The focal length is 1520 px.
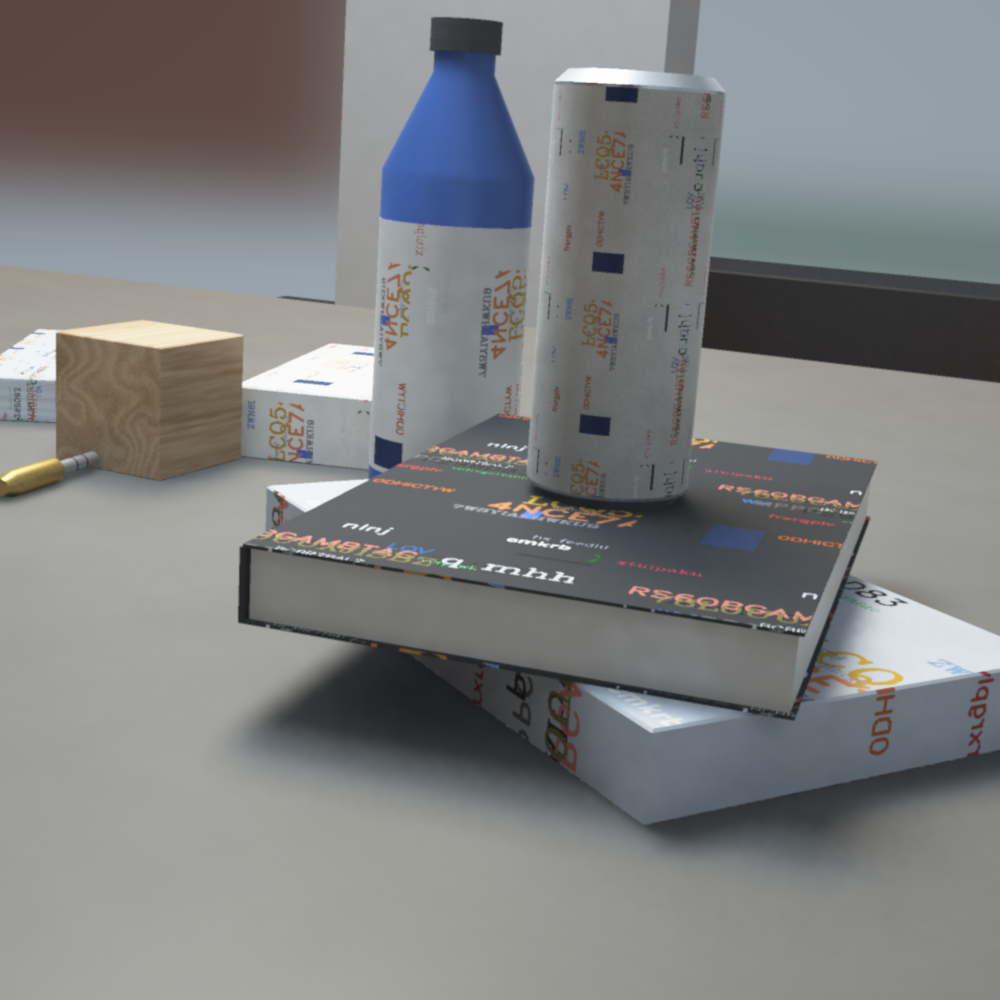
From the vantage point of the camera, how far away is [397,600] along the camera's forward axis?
40.8cm

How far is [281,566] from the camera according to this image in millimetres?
417

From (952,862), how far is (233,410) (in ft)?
1.456

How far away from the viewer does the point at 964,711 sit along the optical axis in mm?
423

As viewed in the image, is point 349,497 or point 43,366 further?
point 43,366

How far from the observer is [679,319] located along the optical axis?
0.467 metres

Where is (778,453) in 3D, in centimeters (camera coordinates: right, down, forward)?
(10.7, -1.8, 58.4)

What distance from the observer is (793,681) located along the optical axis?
0.379m

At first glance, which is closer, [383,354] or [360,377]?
[383,354]

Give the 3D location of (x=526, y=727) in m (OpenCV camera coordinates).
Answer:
(0.007, 0.063, 0.419)

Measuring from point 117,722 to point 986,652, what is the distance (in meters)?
0.248

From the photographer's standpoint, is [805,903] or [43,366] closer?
[805,903]

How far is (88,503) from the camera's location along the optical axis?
635mm

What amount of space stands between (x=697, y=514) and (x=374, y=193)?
155.0 centimetres

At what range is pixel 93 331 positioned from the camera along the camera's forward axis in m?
0.696

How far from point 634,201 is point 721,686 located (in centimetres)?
15.3

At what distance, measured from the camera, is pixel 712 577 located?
0.415 meters

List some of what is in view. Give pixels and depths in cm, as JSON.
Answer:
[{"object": "block", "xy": [149, 397], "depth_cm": 67.2}, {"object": "book", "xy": [579, 572], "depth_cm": 41.1}]
